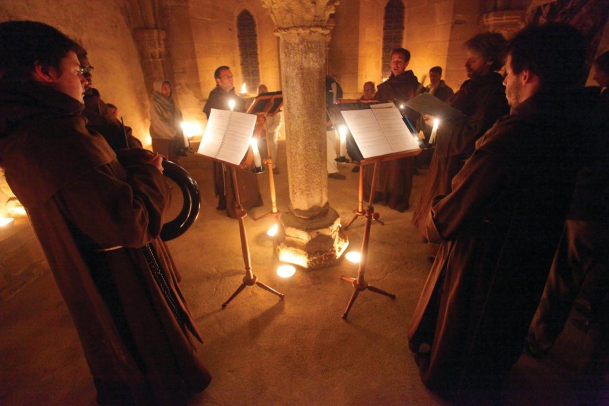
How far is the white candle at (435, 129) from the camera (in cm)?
255.5
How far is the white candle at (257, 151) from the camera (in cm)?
253.6
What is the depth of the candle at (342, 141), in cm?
235.5
